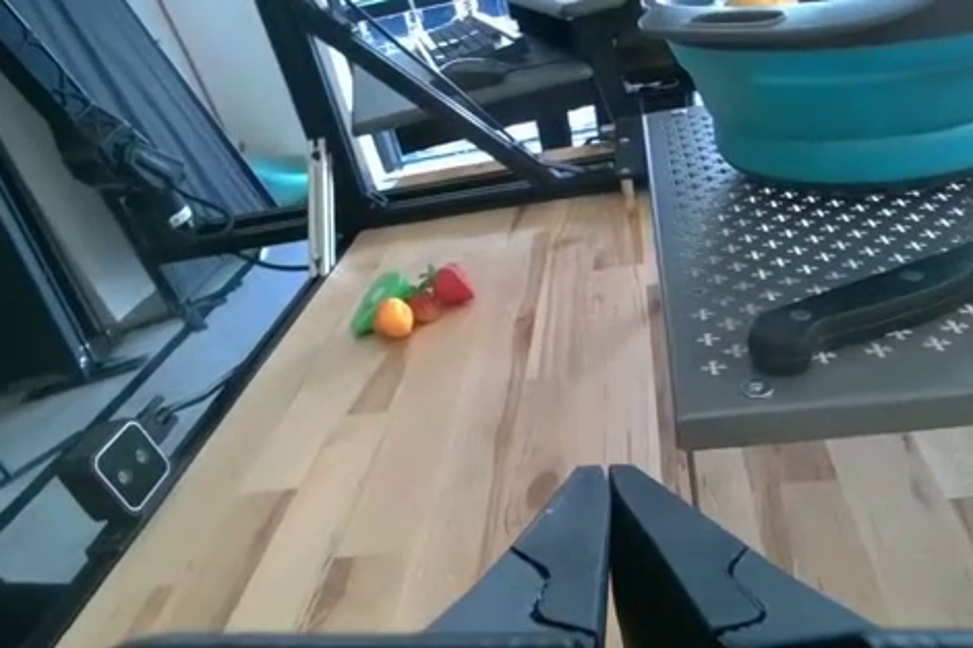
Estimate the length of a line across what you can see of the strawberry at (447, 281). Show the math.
Actual span ≈ 4.3 cm
Endpoints: (429, 267), (469, 300)
Span in the image = √((469 - 429)² + (300 - 267)²) = 52 px
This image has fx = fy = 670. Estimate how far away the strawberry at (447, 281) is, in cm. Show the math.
Distance = focal length · actual span / span in the image = 670 · 4.3 / 52 = 55.4 cm
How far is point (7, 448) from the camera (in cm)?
216.7
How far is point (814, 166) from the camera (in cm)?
26.9
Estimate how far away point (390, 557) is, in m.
0.345
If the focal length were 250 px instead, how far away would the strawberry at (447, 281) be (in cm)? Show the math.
Distance = focal length · actual span / span in the image = 250 · 4.3 / 52 = 20.7 cm
